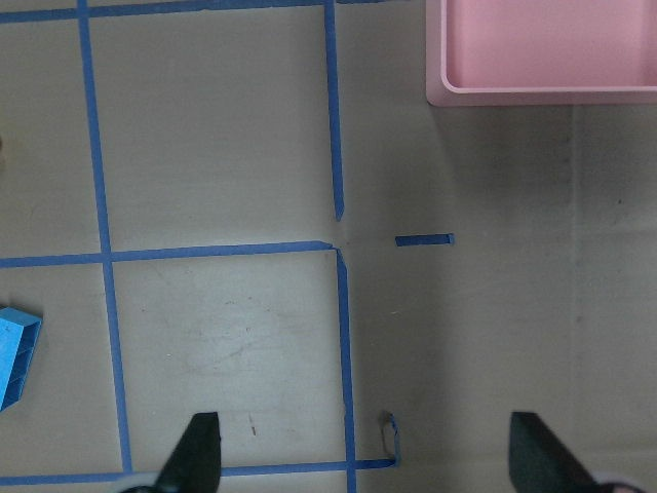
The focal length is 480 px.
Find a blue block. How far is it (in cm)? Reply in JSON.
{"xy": [15, 354], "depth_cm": 46.9}
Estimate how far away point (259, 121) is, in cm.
47.5
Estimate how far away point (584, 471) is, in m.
0.11
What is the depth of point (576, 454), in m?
0.51
